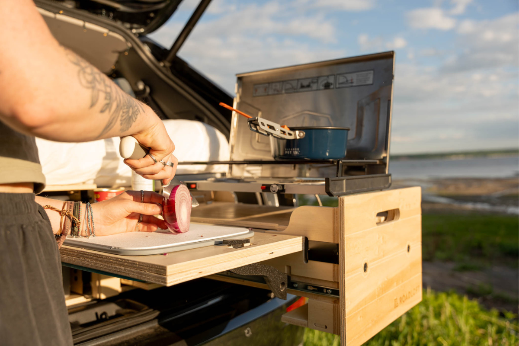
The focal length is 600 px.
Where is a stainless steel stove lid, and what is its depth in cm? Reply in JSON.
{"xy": [318, 104], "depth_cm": 165.0}
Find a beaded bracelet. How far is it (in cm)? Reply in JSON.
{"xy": [89, 222], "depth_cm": 104.4}
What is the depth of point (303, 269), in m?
1.20
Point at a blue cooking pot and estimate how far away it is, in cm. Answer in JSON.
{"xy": [312, 143], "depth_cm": 134.3}
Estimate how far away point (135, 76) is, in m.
2.03
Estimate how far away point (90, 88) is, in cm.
76.0
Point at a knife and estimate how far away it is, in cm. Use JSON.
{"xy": [142, 151], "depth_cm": 91.5}
